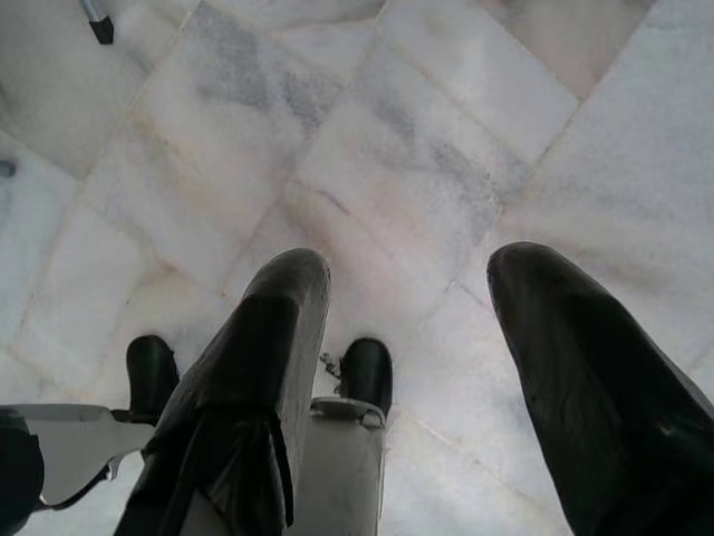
The distance separating the surface at (x=700, y=341) and the floor tiles at (x=423, y=135) is roughly 47.1 cm.
The distance separating the surface at (x=423, y=385) and the surface at (x=398, y=344) is roughly 6.7 cm.
The distance separating the surface at (x=32, y=227) and the surface at (x=206, y=308) is roughly 30.2 cm.
The distance separating the surface at (x=512, y=171) and the surface at (x=93, y=449) is roughly 59.1 cm.
Depth comparison of the surface at (x=512, y=171) and the surface at (x=93, y=449): the farther is the surface at (x=512, y=171).
The floor tiles at (x=423, y=135) lies at roughly 63.4 cm from the camera.
